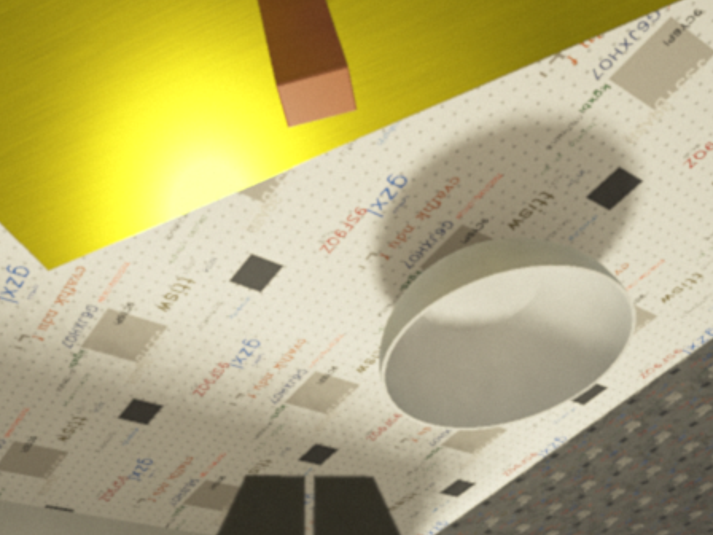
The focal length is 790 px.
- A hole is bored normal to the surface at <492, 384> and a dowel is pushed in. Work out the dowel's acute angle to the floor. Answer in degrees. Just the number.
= 30
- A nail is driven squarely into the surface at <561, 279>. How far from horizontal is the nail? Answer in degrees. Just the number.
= 50
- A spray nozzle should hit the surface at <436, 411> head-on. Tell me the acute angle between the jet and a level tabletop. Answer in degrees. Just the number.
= 10
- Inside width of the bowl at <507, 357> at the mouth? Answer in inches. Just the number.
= 5.9
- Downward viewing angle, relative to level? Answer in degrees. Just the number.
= 43
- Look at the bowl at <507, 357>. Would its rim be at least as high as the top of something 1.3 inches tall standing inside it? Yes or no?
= yes
